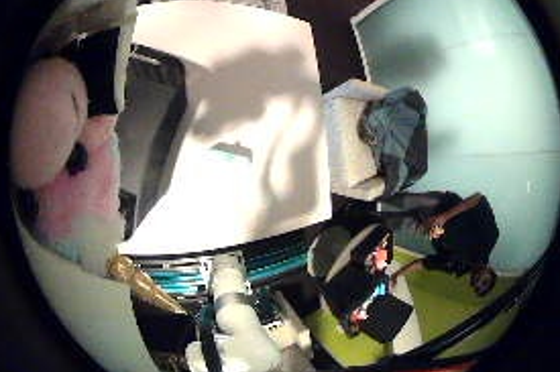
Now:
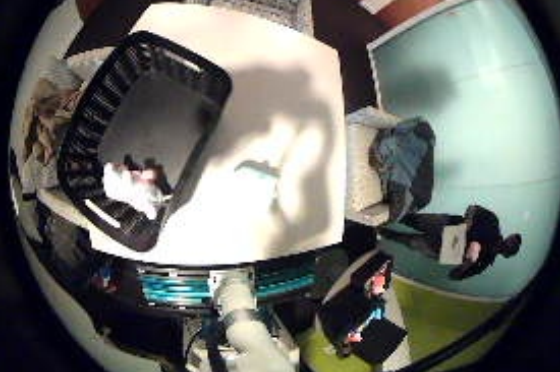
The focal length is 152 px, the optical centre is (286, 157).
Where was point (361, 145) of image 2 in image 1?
[349, 119]
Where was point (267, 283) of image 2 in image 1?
[262, 265]
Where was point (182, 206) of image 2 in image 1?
[164, 192]
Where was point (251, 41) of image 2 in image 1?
[214, 26]
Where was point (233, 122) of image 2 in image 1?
[200, 109]
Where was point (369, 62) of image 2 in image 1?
[354, 35]
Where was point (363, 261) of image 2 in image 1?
[363, 236]
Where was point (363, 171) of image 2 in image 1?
[353, 146]
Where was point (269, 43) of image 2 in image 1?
[234, 25]
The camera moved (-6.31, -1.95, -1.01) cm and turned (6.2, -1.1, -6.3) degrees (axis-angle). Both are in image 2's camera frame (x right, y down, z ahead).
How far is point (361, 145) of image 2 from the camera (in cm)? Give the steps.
Same point in image 1: (349, 119)
Lens distortion: small
Without the rotation = (349, 119) rotated by (-6.2, 1.1, 6.3) degrees = (354, 143)
Disparity in x = 354 − 361 = -7 px, too small to triangulate
Estimated depth ≈ 104.5 cm
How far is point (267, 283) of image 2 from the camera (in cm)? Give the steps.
Same point in image 1: (262, 265)
Lens distortion: too large to triangulate
Estimated depth ≈ 40.9 cm
